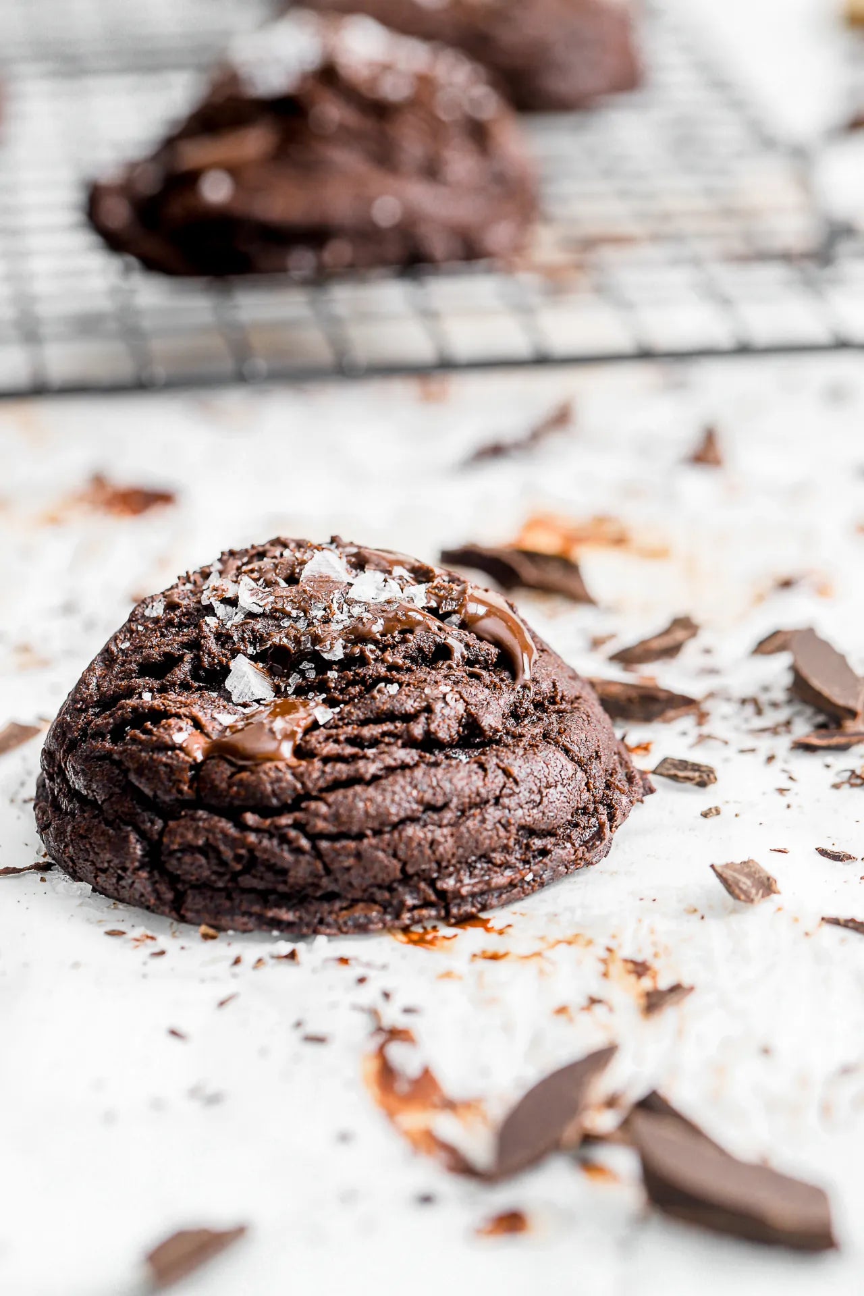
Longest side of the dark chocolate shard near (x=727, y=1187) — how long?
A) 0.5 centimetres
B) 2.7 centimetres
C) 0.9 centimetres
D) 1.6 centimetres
B) 2.7 centimetres
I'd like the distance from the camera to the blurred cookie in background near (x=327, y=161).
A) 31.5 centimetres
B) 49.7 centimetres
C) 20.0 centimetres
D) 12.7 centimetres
B) 49.7 centimetres
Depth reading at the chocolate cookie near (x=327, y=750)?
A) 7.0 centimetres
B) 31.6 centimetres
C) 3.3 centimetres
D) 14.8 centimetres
B) 31.6 centimetres
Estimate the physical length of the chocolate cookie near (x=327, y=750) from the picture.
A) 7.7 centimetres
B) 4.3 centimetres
A) 7.7 centimetres
